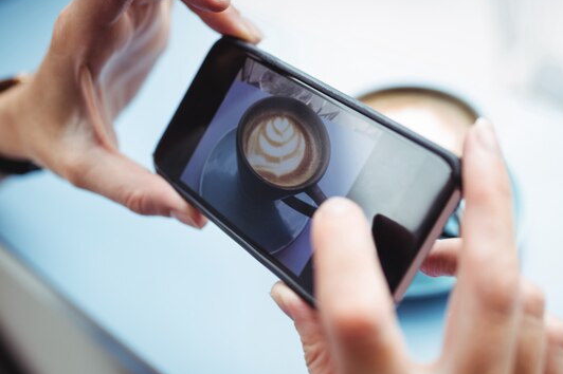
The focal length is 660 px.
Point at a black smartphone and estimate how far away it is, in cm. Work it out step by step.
Location: (301, 164)
Opposite edges: (176, 113), (442, 225)
Span in the image = √((442 − 176)² + (225 − 113)²) = 289 px
Actual span ≈ 13.0 cm
Depth = focal length × actual span ÷ span in the image = 660 × 13.0 ÷ 289 = 29.7 cm
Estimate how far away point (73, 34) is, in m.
0.358
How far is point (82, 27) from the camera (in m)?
0.355
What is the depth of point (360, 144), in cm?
28.6
